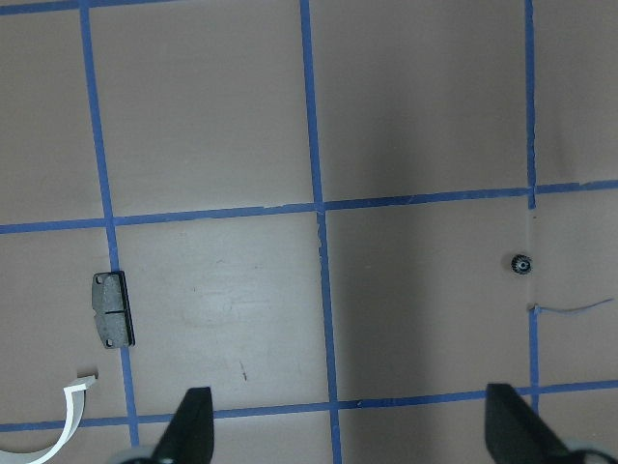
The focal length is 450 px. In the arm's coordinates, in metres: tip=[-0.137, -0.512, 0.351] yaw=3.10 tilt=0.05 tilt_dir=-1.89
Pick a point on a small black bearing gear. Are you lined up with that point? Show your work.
Small black bearing gear: pixel (522, 263)
Where the gripper would land: (320, 264)
Offset right in the picture ≈ 0.230 m
Offset up in the picture ≈ -0.002 m
Picture right, in the arm's axes = (cos(yaw), sin(yaw)) = (cos(3.10), sin(3.10)) = (-0.999, 0.042)
Picture up, in the arm's axes = (-sin(yaw), cos(yaw)) = (-0.042, -0.999)
Move = offset right × picture right + offset up × picture up = 0.230 × (-0.999, 0.042) + (-0.002) × (-0.042, -0.999) = (-0.230, 0.012) m
Target = tip + move = (-0.137, -0.512) + (-0.230, 0.012) = (-0.367, -0.500) m
Length of the move = √((-0.230)² + 0.012²) = 0.230 m
Lined up (within 0.02 m)? 0.230 ≥ 0.02, so no
